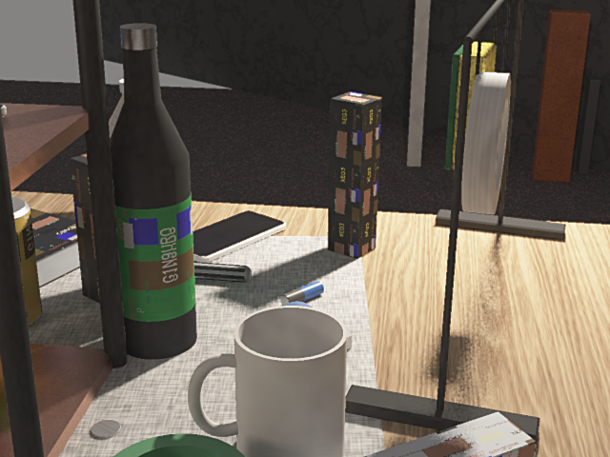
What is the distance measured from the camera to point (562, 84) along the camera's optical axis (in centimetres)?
365.8

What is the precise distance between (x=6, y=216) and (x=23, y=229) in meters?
0.300

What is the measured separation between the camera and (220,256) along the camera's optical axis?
1.050 meters

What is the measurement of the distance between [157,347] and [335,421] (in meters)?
0.228

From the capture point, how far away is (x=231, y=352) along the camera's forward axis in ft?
2.785

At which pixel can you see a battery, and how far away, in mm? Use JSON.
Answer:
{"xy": [303, 293], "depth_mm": 940}

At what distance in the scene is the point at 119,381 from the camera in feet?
2.628

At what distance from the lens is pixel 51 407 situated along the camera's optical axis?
0.737 meters

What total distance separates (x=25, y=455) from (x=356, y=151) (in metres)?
0.514

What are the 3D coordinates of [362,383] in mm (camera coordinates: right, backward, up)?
(51, -801, -138)

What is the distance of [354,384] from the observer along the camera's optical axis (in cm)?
79.9

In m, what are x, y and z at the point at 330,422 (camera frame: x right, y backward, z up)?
(0.019, -0.667, -0.144)

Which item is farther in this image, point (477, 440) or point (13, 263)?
point (477, 440)

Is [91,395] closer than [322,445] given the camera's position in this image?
No

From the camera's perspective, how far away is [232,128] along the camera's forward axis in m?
4.549

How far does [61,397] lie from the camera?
751mm

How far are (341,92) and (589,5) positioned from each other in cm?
143.9

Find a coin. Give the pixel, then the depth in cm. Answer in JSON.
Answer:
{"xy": [105, 428], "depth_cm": 73.1}

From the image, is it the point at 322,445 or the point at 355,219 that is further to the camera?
the point at 355,219
